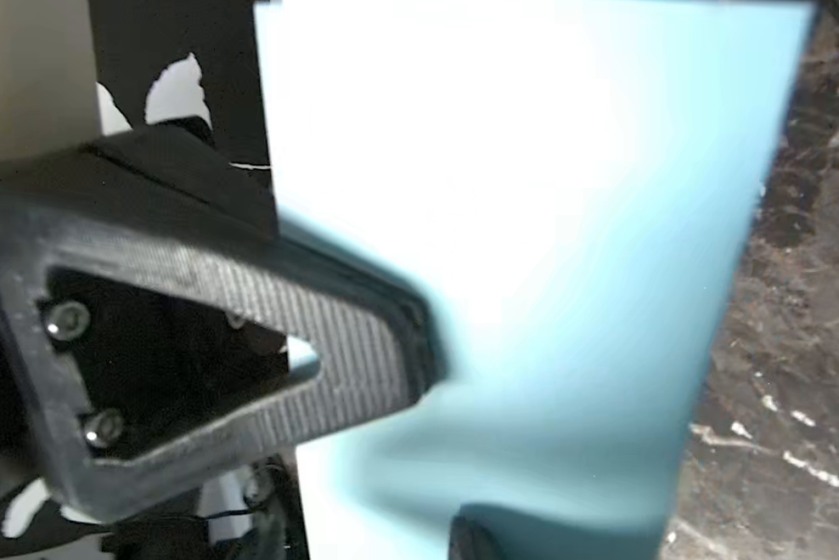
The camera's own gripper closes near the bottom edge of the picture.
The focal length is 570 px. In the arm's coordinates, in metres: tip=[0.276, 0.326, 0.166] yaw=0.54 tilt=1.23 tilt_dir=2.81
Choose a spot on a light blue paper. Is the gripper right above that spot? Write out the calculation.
Light blue paper: at (522, 192)
Spot straight below the gripper: (401, 545)
Error right in the image ≈ 0.047 m
Error up in the image ≈ 0.042 m
Image right, in the arm's axes = (cos(yaw), sin(yaw)) = (cos(0.54), sin(0.54)) = (0.858, 0.514)
Image up, in the arm's axes = (-sin(yaw), cos(yaw)) = (-0.514, 0.858)
Move = error right · image right + error up · image up = 0.047 · (0.858, 0.514) + 0.042 · (-0.514, 0.858) = (0.019, 0.060) m
Goal = tip + move = (0.276, 0.326) + (0.019, 0.060) = (0.295, 0.386) m
Distance to move = √(0.019² + 0.060²) = 0.063 m
Lined up (within 0.02 m)? 0.063 ≥ 0.02, so no
